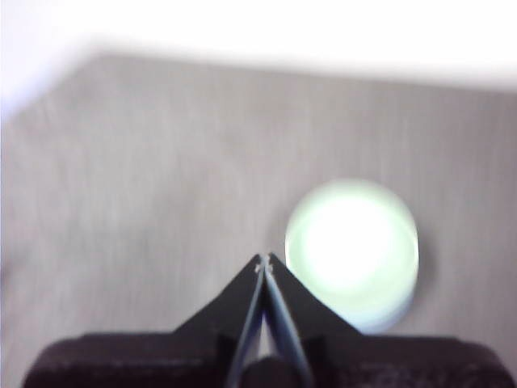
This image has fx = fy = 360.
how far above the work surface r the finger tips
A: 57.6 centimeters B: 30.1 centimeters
B
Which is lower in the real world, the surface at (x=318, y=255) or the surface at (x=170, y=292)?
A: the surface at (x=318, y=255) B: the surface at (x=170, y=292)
B
